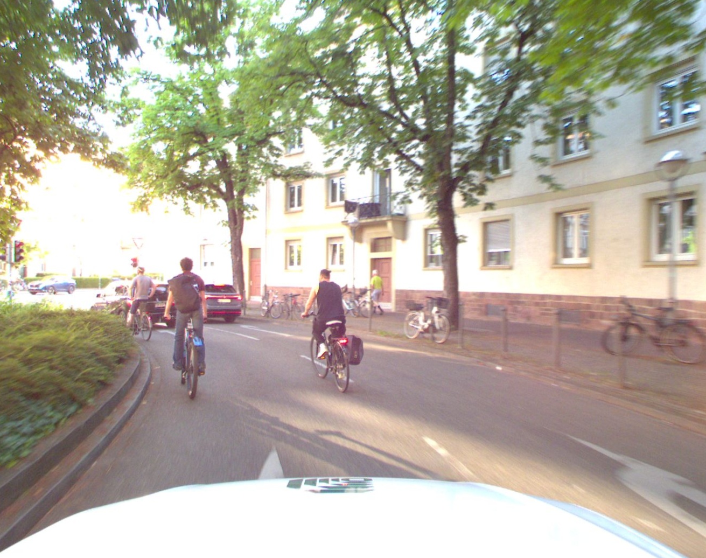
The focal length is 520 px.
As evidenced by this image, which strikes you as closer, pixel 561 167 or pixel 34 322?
pixel 34 322

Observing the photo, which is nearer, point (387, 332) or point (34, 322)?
point (34, 322)

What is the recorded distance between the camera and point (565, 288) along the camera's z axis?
51.3 feet

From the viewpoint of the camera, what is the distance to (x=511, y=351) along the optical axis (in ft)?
36.4

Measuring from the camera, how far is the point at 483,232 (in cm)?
1861

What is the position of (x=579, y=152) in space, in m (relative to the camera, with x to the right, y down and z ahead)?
(6.44, -3.58, 15.44)

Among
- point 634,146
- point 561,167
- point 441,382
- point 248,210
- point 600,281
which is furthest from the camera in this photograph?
point 248,210

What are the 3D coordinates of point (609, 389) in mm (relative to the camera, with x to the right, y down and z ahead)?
(3481, 1493, 7372)

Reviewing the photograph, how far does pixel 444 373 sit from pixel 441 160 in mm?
7113

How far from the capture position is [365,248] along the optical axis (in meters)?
23.7

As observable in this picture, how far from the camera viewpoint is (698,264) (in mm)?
12030

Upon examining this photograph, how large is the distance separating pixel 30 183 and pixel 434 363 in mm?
11257

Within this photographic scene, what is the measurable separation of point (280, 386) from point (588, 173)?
449 inches

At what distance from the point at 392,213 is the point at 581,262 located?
29.1 ft

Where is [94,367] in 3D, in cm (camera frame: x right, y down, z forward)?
(-315, 106, 617)

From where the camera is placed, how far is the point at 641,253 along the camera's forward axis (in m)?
13.4

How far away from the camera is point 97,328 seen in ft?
28.7

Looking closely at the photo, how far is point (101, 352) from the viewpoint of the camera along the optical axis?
6901mm

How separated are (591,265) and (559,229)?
1.69 m

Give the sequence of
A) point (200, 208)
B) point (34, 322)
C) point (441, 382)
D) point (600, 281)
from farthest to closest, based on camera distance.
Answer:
point (200, 208)
point (600, 281)
point (34, 322)
point (441, 382)

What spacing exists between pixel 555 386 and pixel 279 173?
22.4m

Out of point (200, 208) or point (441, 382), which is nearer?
point (441, 382)

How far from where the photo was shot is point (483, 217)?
18523 millimetres
